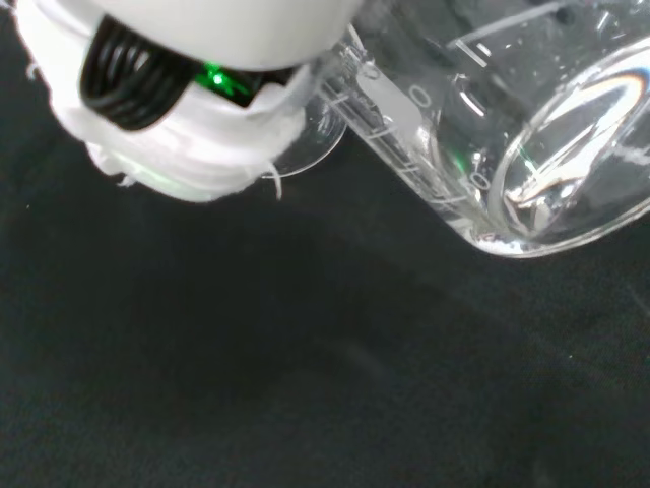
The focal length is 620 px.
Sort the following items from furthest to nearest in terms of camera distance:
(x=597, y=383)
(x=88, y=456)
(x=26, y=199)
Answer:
(x=26, y=199), (x=88, y=456), (x=597, y=383)

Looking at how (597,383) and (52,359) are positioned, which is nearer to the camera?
(597,383)

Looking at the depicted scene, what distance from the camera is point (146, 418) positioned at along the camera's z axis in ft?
0.756

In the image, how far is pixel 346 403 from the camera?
0.709 feet

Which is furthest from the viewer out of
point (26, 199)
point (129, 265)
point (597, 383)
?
point (26, 199)

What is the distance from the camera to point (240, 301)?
240 millimetres

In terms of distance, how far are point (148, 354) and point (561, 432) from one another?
0.150 metres

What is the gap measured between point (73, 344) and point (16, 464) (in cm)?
4.8

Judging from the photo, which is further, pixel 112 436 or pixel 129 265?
pixel 129 265

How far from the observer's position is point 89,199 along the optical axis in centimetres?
27.5

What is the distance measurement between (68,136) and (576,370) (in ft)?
0.782

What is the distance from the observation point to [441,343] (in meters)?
0.217

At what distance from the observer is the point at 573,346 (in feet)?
0.679

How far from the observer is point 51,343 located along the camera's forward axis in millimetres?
251

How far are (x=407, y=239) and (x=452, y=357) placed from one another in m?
0.047

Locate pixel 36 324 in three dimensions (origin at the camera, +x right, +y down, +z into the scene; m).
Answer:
(-0.119, 0.033, 0.257)

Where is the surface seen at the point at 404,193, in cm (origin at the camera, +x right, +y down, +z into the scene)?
(3.0, -2.0, 24.2)

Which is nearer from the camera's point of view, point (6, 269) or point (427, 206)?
point (427, 206)

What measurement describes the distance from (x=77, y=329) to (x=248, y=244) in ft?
0.252

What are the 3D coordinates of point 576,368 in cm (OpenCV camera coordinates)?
(8.1, 4.0, 20.4)

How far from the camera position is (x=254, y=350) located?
23.1 cm

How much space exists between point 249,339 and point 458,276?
0.266 ft

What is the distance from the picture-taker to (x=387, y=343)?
0.221 meters
